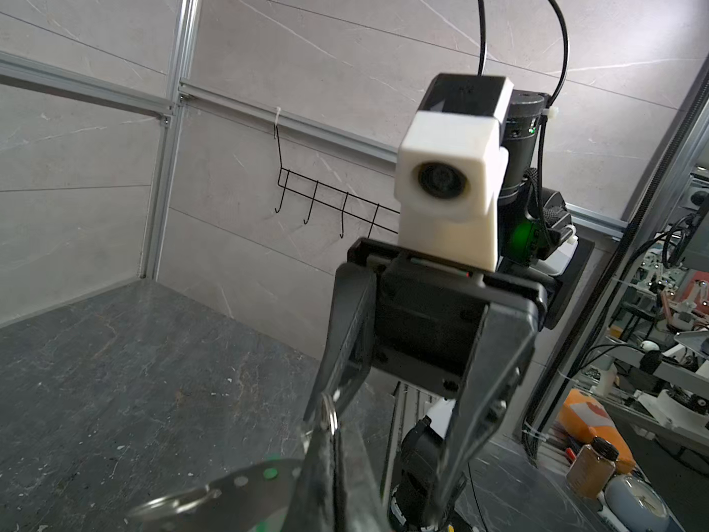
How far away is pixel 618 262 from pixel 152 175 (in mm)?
1037

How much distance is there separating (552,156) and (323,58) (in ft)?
1.660

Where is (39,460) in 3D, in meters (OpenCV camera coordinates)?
(-0.401, 0.230, 0.417)

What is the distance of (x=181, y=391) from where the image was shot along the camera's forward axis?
1.941ft

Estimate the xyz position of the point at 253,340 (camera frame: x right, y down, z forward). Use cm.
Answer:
(-24.0, 16.3, 79.5)

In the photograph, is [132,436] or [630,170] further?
[630,170]

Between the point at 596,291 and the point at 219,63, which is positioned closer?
the point at 596,291

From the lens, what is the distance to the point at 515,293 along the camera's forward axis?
17.6 cm

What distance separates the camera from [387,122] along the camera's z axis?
71.9 cm

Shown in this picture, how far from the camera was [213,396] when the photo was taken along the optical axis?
60.4cm

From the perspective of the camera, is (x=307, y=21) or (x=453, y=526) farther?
(x=307, y=21)

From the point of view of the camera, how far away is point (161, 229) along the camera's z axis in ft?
2.915

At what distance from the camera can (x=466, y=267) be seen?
0.183m

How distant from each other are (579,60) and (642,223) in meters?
0.299

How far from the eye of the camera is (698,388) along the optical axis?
0.664 metres

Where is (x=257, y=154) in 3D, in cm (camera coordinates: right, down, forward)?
(-23.5, -25.2, 79.5)

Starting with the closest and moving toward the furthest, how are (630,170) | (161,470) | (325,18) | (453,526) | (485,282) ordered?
1. (485,282)
2. (161,470)
3. (453,526)
4. (630,170)
5. (325,18)

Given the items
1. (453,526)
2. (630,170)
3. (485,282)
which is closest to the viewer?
(485,282)

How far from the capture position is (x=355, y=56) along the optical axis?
70.4 centimetres

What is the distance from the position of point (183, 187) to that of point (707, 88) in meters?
1.071

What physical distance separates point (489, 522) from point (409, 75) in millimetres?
768

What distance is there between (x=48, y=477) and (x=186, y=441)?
16.0 centimetres

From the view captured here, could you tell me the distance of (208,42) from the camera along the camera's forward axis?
762 millimetres
